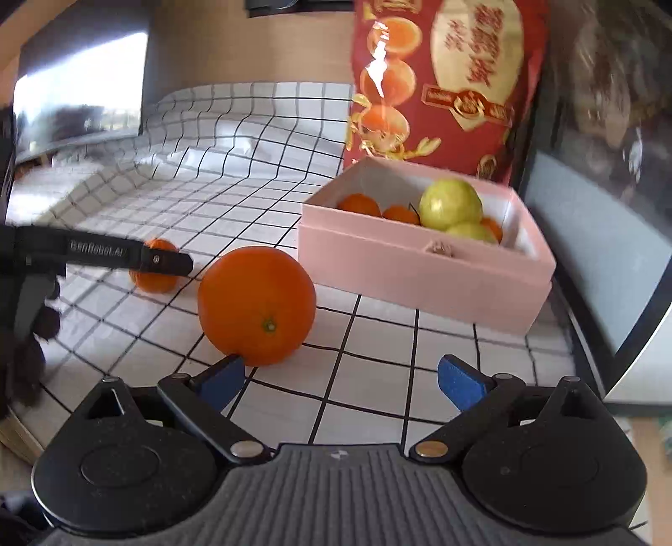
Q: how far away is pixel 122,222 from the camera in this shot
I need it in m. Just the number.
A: 0.336
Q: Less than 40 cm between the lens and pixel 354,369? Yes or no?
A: yes
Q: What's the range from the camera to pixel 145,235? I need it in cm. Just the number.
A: 31.0
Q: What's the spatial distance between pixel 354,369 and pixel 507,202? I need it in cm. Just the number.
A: 29.5
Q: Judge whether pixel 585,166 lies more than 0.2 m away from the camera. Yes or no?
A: yes
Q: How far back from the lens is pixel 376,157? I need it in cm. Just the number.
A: 36.7
